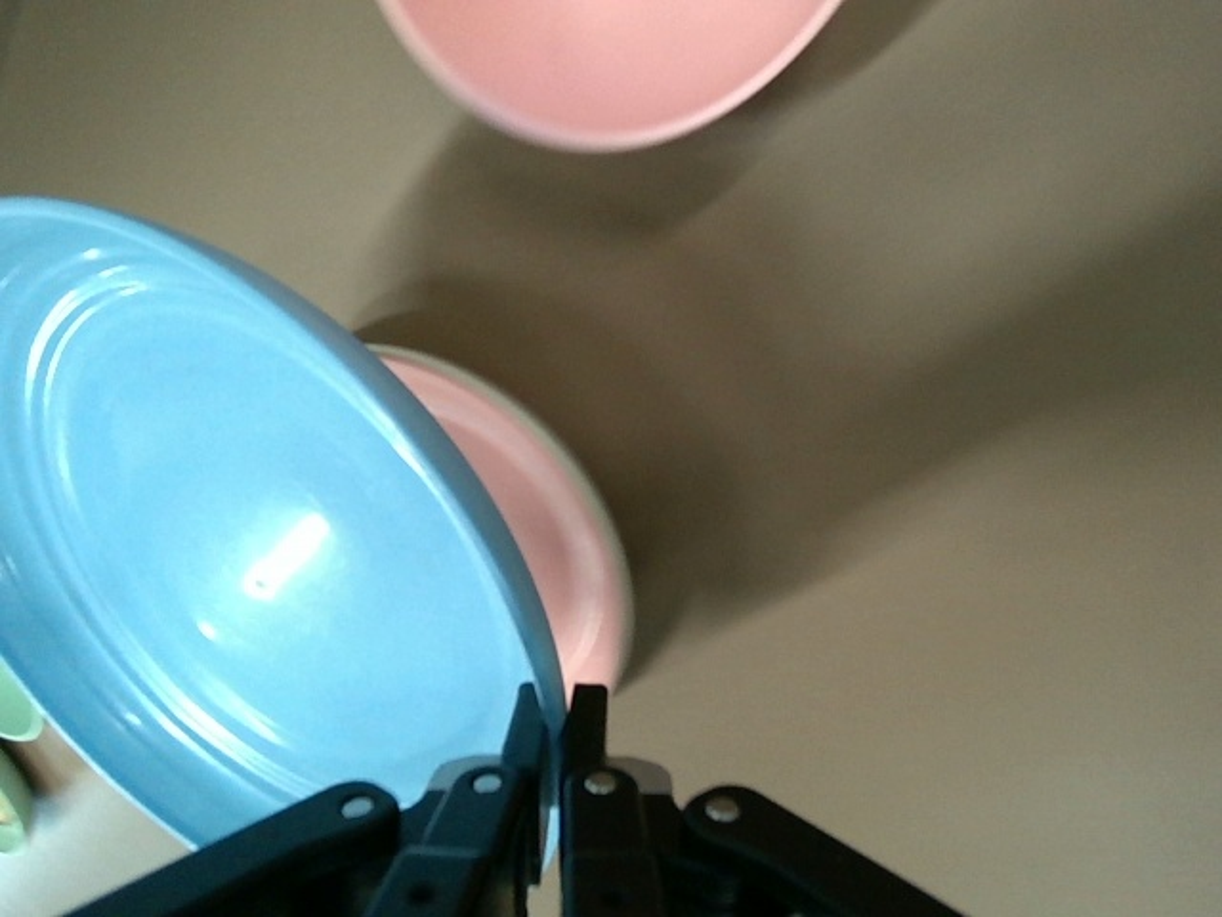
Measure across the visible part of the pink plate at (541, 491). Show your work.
Real size ≈ 13.8 cm
Edges: (453, 366), (622, 663)
Apparent size = sqrt((622 - 453)^2 + (663 - 366)^2) = 342 px
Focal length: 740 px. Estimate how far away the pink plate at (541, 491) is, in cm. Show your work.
Distance from the camera = focal length * real size / apparent size = 740 * 13.8 / 342 = 29.9 cm
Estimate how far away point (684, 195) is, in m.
0.24
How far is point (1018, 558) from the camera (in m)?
0.25
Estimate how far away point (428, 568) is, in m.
0.16
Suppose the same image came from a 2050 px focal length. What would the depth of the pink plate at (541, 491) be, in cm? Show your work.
Distance from the camera = focal length * real size / apparent size = 2050 * 13.8 / 342 = 82.7 cm
